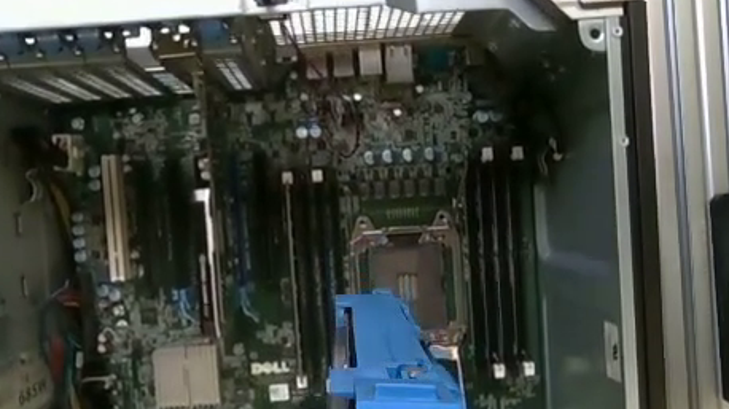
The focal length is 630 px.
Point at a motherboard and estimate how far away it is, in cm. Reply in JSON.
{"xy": [174, 242], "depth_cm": 44.3}
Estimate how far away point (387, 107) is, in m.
0.44
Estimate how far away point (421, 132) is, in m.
0.44
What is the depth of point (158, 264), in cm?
44.4
